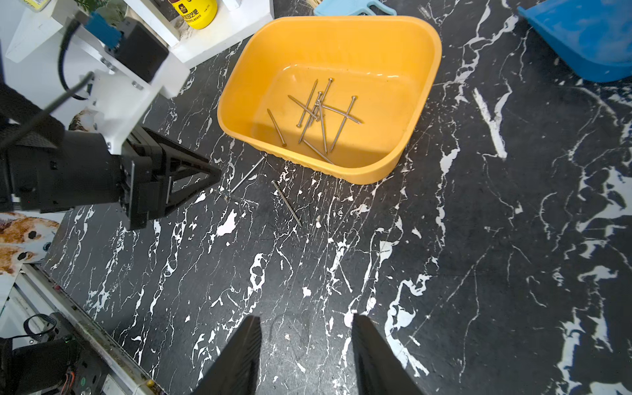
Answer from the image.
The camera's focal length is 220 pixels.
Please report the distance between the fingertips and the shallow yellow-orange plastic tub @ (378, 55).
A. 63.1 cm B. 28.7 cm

B. 28.7 cm

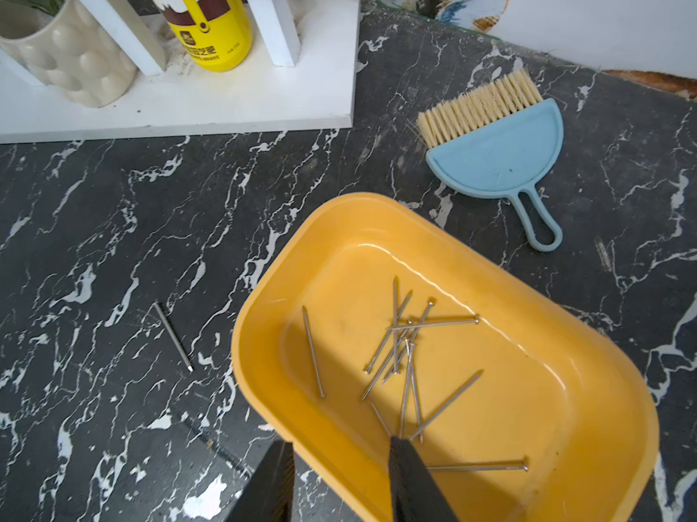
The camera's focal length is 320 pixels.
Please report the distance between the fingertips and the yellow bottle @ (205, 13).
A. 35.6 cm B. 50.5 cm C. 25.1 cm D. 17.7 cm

A. 35.6 cm

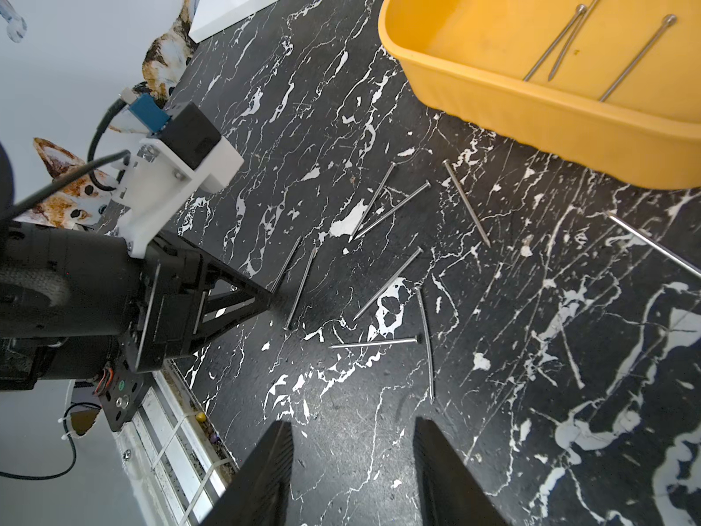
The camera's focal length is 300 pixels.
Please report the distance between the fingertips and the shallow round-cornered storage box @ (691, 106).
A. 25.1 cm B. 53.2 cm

A. 25.1 cm

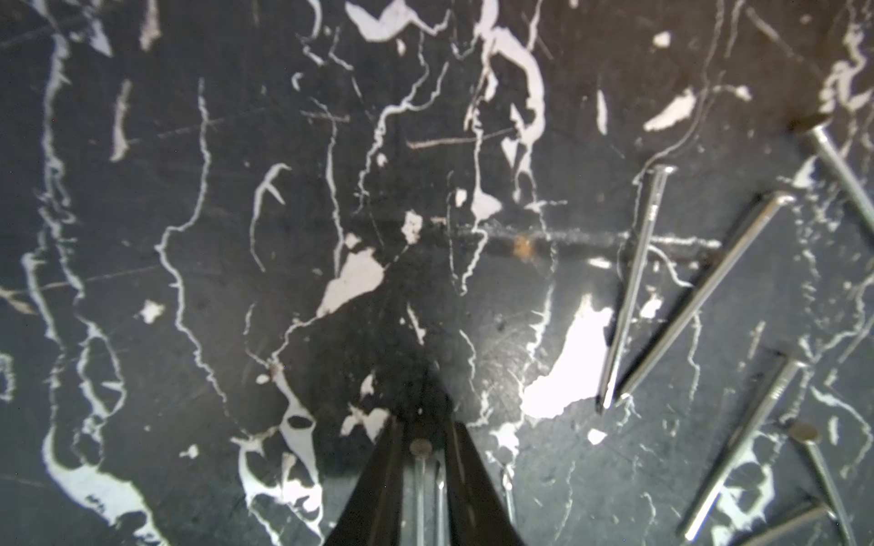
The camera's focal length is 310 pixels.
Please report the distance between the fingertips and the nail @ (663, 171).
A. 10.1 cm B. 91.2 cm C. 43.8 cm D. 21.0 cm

A. 10.1 cm

